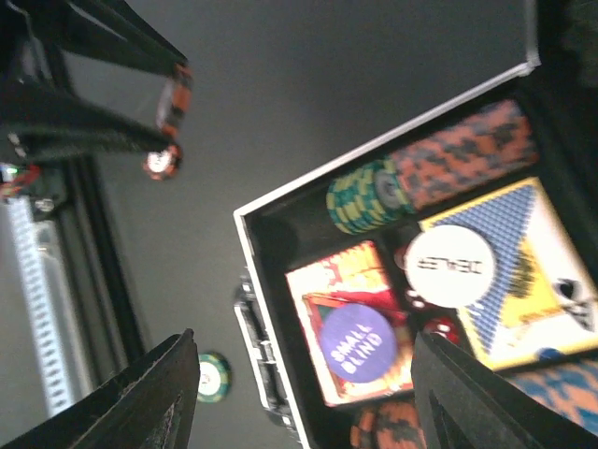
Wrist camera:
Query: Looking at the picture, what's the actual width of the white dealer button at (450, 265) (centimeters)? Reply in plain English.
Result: About 4.8 cm across.
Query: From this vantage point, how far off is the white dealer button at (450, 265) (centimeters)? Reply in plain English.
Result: It's about 20.7 cm away.
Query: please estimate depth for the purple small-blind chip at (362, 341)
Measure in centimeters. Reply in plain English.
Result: About 21.5 cm.
